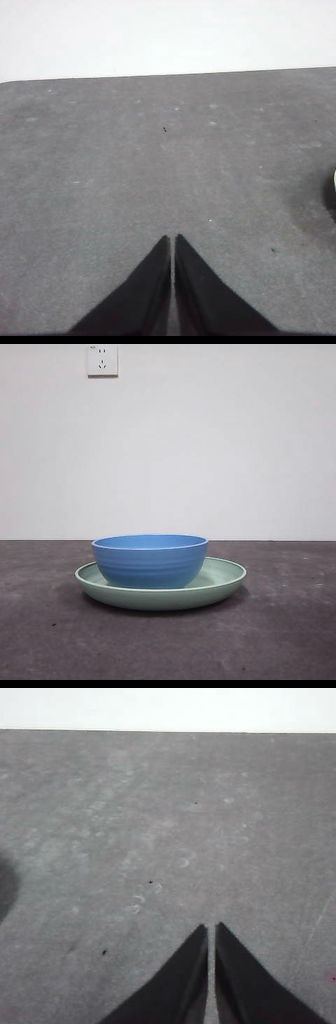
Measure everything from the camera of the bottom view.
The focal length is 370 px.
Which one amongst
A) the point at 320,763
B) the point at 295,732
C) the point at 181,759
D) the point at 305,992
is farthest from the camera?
the point at 295,732

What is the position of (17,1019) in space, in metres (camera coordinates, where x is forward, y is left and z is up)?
(0.239, 0.089, -0.098)

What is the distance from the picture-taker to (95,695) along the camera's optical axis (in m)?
0.70

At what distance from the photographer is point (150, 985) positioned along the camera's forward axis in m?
0.09

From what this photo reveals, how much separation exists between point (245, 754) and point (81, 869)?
1.152ft

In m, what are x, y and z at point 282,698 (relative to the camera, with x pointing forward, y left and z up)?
(0.636, -0.201, 0.278)

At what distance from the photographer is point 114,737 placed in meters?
0.70

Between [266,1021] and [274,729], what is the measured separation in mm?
678

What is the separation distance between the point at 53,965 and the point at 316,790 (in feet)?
1.21

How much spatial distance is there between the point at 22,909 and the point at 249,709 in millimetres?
528

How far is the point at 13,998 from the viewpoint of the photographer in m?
0.25

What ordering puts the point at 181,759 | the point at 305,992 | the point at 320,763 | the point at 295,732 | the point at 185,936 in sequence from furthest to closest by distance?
the point at 295,732 > the point at 181,759 > the point at 320,763 > the point at 185,936 > the point at 305,992

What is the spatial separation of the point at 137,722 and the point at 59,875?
45.0 centimetres

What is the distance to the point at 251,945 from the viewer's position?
26.9 cm

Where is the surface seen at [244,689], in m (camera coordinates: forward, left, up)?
(0.641, -0.134, 0.294)

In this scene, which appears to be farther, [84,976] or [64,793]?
[64,793]

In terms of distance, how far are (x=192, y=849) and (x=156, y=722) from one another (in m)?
0.41

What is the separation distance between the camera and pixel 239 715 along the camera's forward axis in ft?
2.19

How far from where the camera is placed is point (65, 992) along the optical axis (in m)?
0.25

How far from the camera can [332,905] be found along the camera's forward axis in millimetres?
294

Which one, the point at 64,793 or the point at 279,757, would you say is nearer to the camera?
the point at 64,793

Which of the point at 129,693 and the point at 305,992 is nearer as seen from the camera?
the point at 305,992

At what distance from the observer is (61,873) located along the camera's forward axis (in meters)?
0.36
